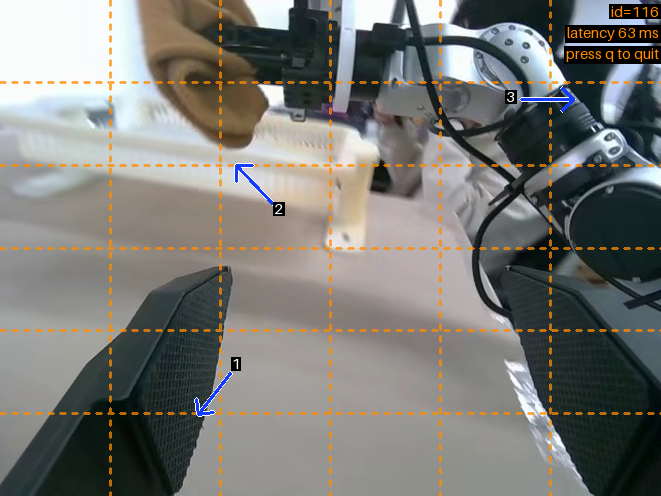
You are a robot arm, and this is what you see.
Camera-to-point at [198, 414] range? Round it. About 0.08 m.
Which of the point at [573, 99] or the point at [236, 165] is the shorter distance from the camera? The point at [573, 99].
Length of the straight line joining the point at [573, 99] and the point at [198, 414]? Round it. About 0.29 m.
